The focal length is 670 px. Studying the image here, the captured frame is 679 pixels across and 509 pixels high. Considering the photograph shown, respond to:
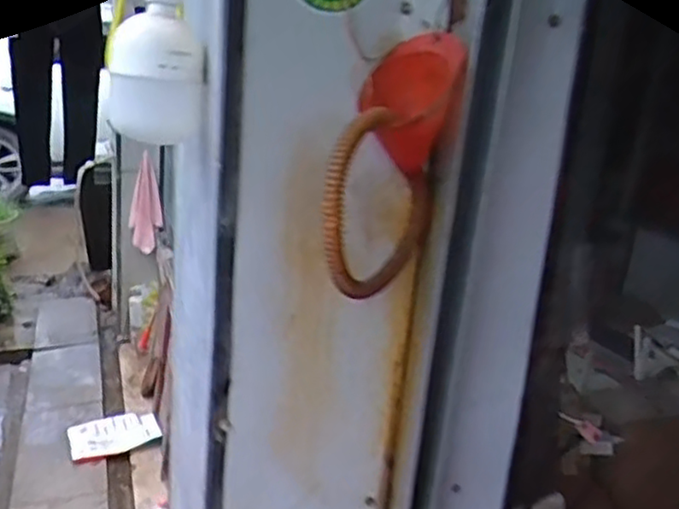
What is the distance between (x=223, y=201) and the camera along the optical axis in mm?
668

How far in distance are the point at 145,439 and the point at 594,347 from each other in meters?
1.468

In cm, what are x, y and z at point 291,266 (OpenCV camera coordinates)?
(-5.0, 1.3, 70.6)

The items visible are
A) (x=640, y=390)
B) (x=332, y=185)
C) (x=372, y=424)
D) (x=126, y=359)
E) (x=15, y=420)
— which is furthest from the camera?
(x=126, y=359)

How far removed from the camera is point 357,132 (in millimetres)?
604

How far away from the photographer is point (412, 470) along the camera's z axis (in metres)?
0.815

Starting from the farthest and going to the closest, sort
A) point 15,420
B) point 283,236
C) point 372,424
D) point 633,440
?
point 15,420 → point 633,440 → point 372,424 → point 283,236

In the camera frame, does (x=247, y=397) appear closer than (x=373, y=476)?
Yes

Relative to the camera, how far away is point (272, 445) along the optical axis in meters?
0.778

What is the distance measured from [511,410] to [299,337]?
31.7cm

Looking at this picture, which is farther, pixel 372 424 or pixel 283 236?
pixel 372 424

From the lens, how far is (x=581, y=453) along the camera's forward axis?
3.952 ft

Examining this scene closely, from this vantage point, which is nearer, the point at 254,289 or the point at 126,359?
the point at 254,289

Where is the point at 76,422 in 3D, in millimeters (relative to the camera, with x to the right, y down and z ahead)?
(-928, 592, 2373)

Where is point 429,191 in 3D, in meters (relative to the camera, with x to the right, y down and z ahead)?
(0.096, -0.067, 0.720)

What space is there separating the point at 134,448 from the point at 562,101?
1.913 meters

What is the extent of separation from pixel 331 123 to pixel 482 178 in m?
0.166

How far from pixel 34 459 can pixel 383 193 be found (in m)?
1.919

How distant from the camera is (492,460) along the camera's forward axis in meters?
0.882

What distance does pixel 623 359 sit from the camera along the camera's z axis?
147.2cm

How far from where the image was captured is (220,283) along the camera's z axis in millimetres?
699

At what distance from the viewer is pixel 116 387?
2598mm

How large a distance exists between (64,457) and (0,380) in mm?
613
